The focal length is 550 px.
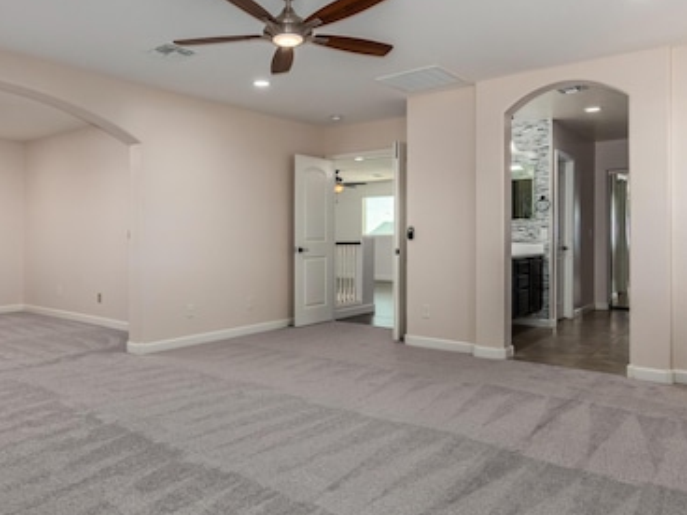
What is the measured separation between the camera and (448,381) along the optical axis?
4486 mm

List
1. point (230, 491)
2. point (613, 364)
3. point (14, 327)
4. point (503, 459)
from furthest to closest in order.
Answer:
point (14, 327) → point (613, 364) → point (503, 459) → point (230, 491)

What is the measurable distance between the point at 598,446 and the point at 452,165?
10.6 ft

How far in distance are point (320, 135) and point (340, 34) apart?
3.63 meters

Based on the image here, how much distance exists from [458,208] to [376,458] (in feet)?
11.0

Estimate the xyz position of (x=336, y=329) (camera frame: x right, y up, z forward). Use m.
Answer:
(-0.11, -0.90, 7.03)

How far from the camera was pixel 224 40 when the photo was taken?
323 cm

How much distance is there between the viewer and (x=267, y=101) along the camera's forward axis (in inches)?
241

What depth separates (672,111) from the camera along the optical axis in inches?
180

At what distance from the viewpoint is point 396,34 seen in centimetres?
410

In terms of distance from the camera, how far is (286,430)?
3.28 metres

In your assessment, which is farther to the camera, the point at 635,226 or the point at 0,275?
the point at 0,275

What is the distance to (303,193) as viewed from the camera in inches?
284

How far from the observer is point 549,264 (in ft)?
24.2

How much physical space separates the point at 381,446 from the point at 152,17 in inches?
122

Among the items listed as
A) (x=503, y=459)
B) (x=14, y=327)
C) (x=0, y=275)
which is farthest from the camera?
(x=0, y=275)

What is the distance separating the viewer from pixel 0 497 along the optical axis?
234 cm

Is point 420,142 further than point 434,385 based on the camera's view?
Yes

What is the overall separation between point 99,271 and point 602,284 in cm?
759

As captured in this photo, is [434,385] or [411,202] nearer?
[434,385]

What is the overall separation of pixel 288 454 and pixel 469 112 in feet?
12.9

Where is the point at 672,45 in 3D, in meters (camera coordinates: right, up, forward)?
(2.53, 1.65, 4.49)

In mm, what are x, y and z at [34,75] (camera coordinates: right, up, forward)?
(-2580, 1517, 4349)
